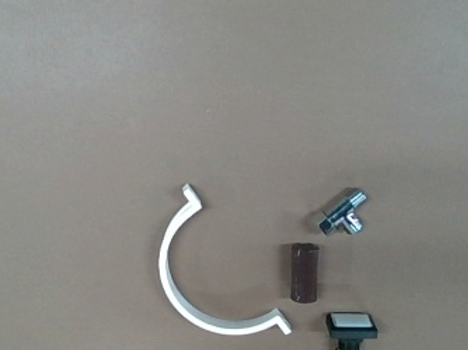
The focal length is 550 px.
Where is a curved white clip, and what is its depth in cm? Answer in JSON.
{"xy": [218, 326], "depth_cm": 61.5}
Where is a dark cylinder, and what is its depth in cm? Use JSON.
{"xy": [303, 271], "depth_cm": 58.9}
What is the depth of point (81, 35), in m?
0.58
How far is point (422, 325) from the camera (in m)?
0.62
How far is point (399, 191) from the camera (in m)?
0.59
